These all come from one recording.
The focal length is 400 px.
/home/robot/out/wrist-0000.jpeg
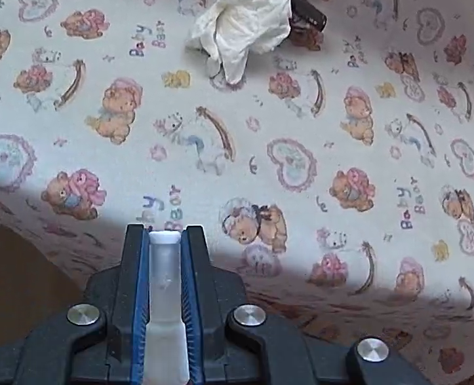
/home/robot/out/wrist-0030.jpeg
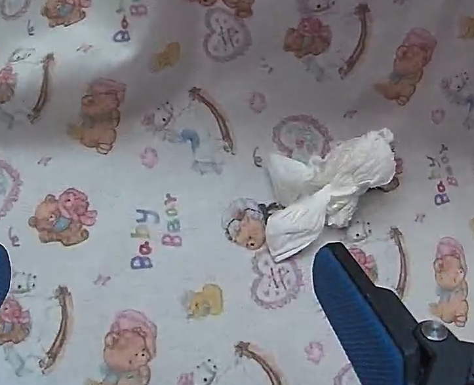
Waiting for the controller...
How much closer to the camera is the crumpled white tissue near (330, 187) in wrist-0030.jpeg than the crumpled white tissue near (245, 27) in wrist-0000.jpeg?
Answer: 65 millimeters
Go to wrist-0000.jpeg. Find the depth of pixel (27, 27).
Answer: 231 millimeters
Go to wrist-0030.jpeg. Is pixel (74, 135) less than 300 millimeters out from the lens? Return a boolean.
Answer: true
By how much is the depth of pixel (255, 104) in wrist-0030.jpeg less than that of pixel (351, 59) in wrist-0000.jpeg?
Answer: 92 millimeters
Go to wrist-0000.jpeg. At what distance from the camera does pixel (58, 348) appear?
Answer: 66 millimeters
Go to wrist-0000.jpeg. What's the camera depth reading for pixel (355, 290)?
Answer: 228 millimeters
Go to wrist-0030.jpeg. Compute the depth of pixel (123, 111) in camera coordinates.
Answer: 199 millimeters
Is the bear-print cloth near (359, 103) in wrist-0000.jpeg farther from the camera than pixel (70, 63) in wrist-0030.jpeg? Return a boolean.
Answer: true
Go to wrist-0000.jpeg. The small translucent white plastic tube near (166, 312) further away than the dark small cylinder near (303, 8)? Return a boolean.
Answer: false
